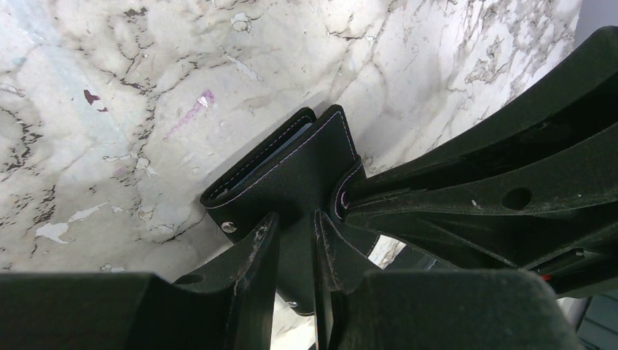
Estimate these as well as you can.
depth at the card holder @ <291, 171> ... 148 millimetres.
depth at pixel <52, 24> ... 89 millimetres.
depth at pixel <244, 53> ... 130 millimetres.
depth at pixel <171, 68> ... 114 millimetres.
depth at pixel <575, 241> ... 109 millimetres.
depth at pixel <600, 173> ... 90 millimetres.
